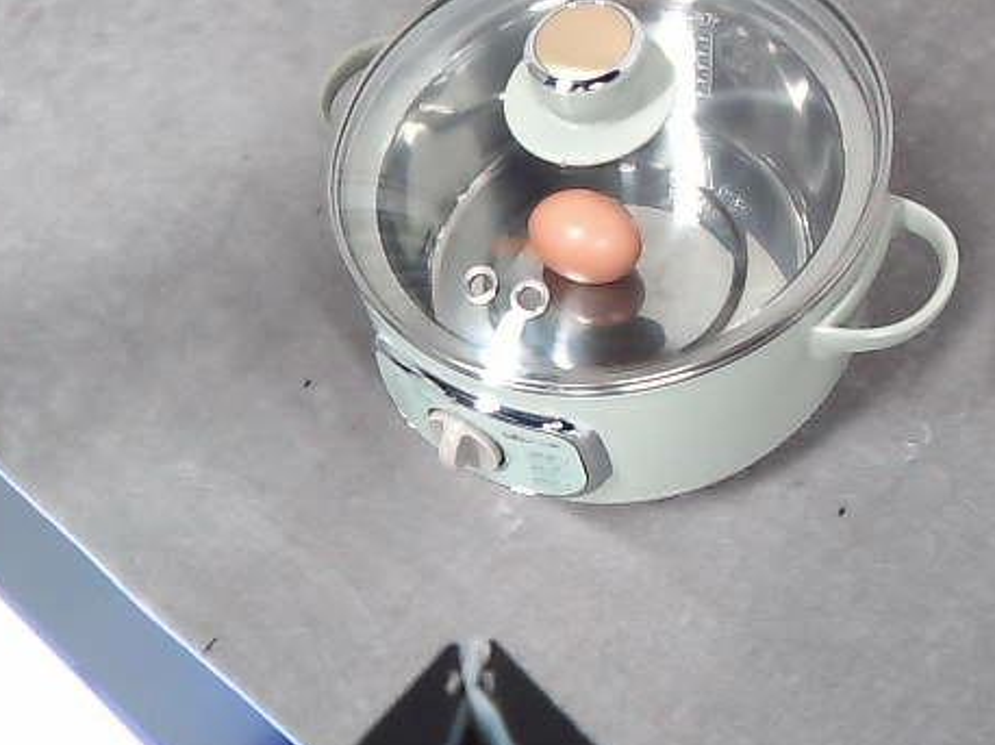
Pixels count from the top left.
Question: Does a 3 cm opening suffice to grasp the egg at (583, 233) across its width?
a: Yes
b: No
Answer: b: No

Question: Estimate the camera's range to the egg at (583, 233).
a: 100.0 cm
b: 21.6 cm
c: 46.5 cm
Answer: c: 46.5 cm

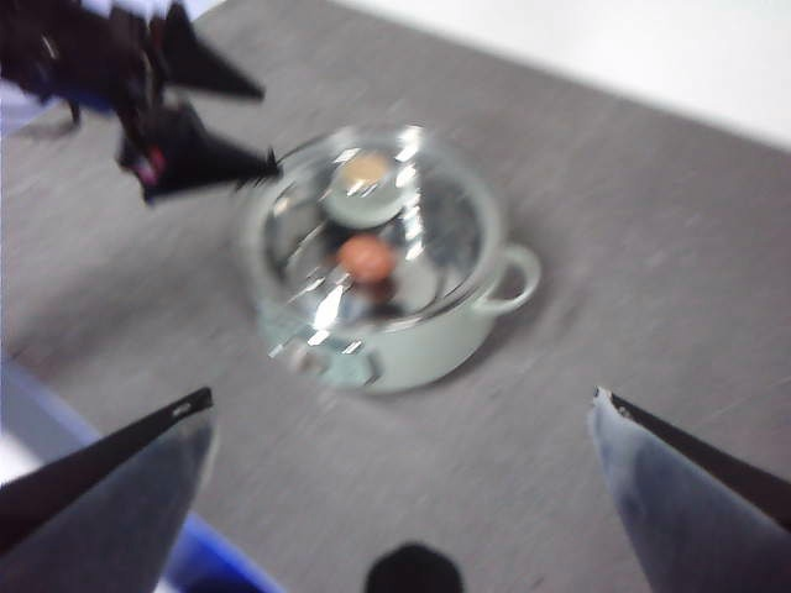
Question: Does a 4.3 cm opening suffice to grasp the reddish-brown egg at (366, 256) across its width?
a: Yes
b: No
Answer: b: No

Question: Estimate the camera's range to the reddish-brown egg at (366, 256).
a: 52.9 cm
b: 22.3 cm
c: 34.4 cm
Answer: a: 52.9 cm

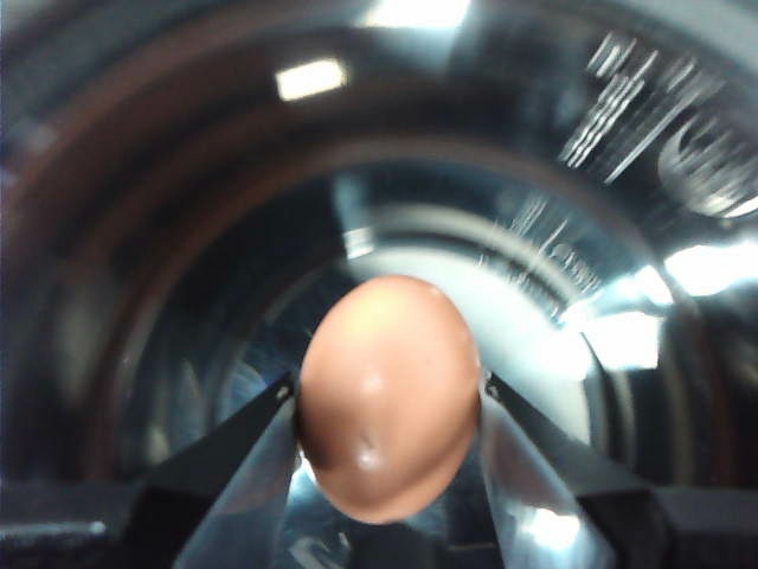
Question: Estimate the camera's range to the egg at (387, 397).
a: 15.2 cm
b: 10.6 cm
c: 7.4 cm
d: 5.2 cm
Answer: b: 10.6 cm

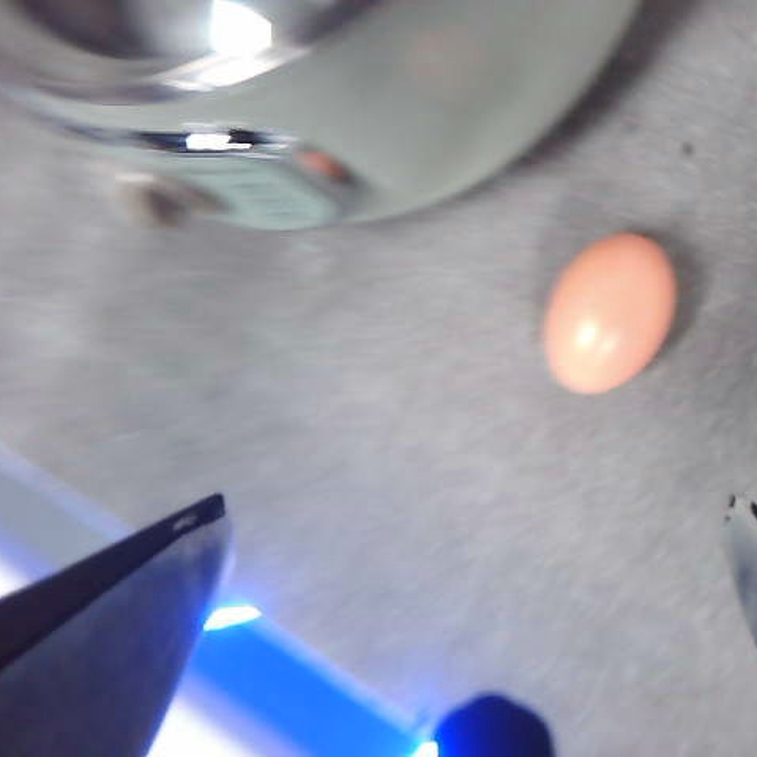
Question: Estimate the camera's range to the egg at (611, 314).
a: 24.7 cm
b: 54.2 cm
Answer: a: 24.7 cm

